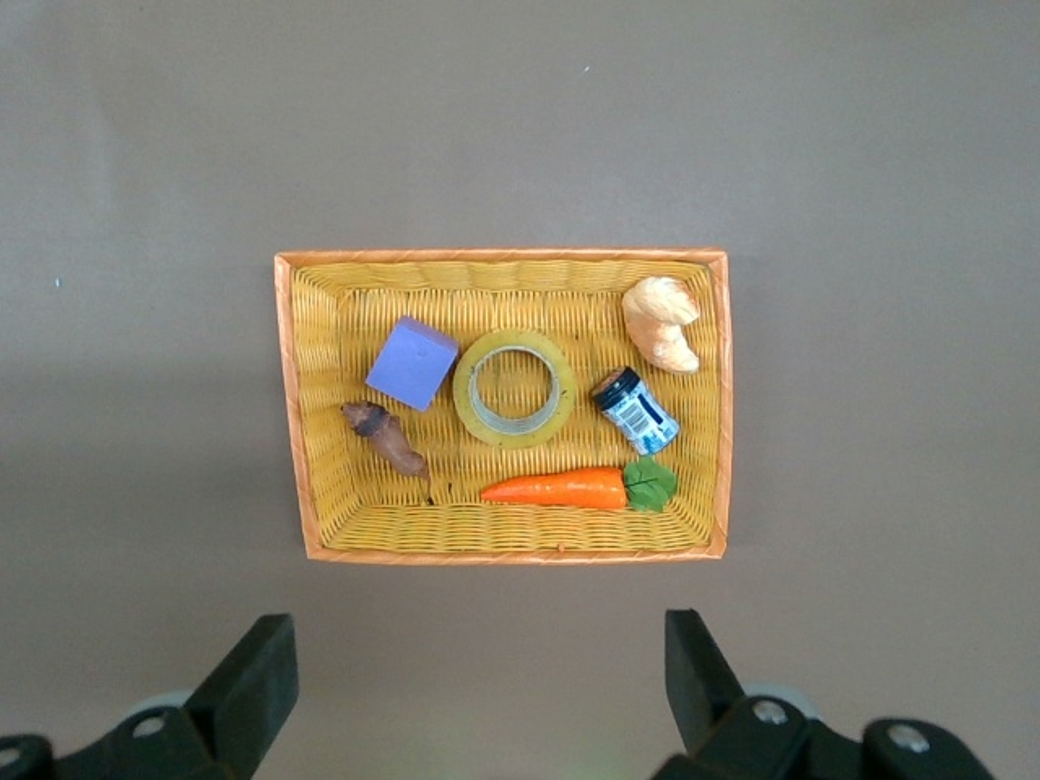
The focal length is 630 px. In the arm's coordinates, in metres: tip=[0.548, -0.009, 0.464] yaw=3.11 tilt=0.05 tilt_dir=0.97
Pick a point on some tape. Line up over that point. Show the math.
Tape: at (504, 431)
Spot straight below the gripper: (520, 380)
Error right in the image ≈ -0.015 m
Error up in the image ≈ -0.046 m
Image right, in the arm's axes = (cos(yaw), sin(yaw)) = (cos(3.11), sin(3.11)) = (-1.000, 0.032)
Image up, in the arm's axes = (-sin(yaw), cos(yaw)) = (-0.032, -1.000)
Move = error right × image right + error up × image up = -0.015 × (-1.000, 0.032) + (-0.046) × (-0.032, -1.000) = (0.016, 0.046) m
New position = tip + move = (0.548, -0.009) + (0.016, 0.046) = (0.564, 0.037) m
Distance to move = √(0.016² + 0.046²) = 0.049 m
Already lined up (within 0.02 m)? 0.049 ≥ 0.02, so no
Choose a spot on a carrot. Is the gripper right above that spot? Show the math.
Carrot: at (590, 488)
Spot straight below the gripper: (520, 380)
Error right in the image ≈ 0.067 m
Error up in the image ≈ -0.102 m
Image right, in the arm's axes = (cos(yaw), sin(yaw)) = (cos(3.11), sin(3.11)) = (-1.000, 0.032)
Image up, in the arm's axes = (-sin(yaw), cos(yaw)) = (-0.032, -1.000)
Move = error right × image right + error up × image up = 0.067 × (-1.000, 0.032) + (-0.102) × (-0.032, -1.000) = (-0.064, 0.104) m
New position = tip + move = (0.548, -0.009) + (-0.064, 0.104) = (0.484, 0.095) m
Distance to move = √((-0.064)² + 0.104²) = 0.122 m
Lined up (within 0.02 m)? 0.122 ≥ 0.02, so no
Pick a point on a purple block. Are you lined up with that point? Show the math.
Purple block: at (413, 364)
Spot straight below the gripper: (520, 380)
Error right in the image ≈ -0.091 m
Error up in the image ≈ 0.023 m
Image right, in the arm's axes = (cos(yaw), sin(yaw)) = (cos(3.11), sin(3.11)) = (-1.000, 0.032)
Image up, in the arm's axes = (-sin(yaw), cos(yaw)) = (-0.032, -1.000)
Move = error right × image right + error up × image up = -0.091 × (-1.000, 0.032) + 0.023 × (-0.032, -1.000) = (0.090, -0.026) m
New position = tip + move = (0.548, -0.009) + (0.090, -0.026) = (0.638, -0.035) m
Distance to move = √(0.090² + (-0.026)²) = 0.094 m
Lined up (within 0.02 m)? 0.094 ≥ 0.02, so no
